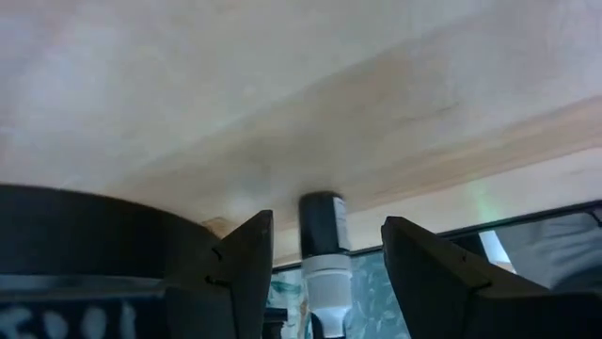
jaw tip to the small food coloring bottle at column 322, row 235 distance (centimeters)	1.1
